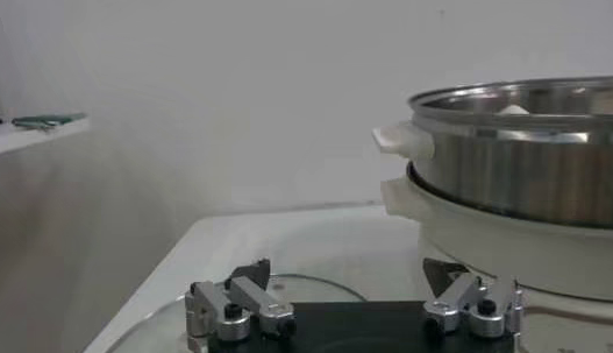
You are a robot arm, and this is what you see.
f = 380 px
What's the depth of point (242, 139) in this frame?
roughly 698 mm

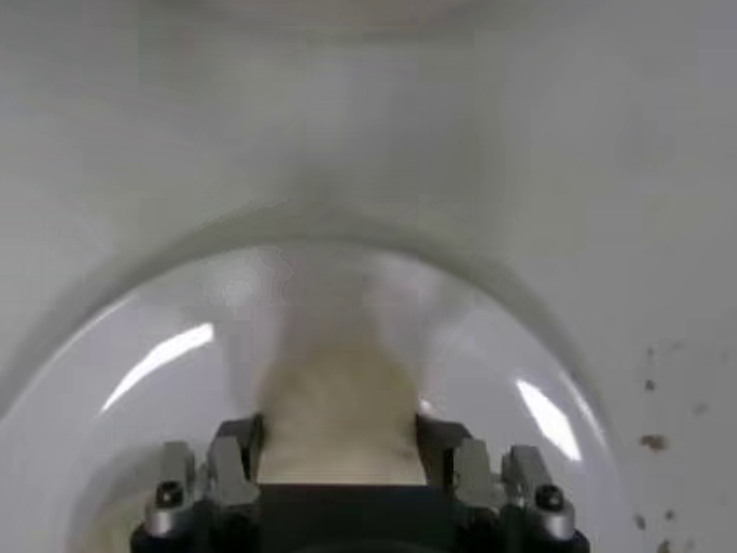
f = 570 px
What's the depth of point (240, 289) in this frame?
roughly 261 mm

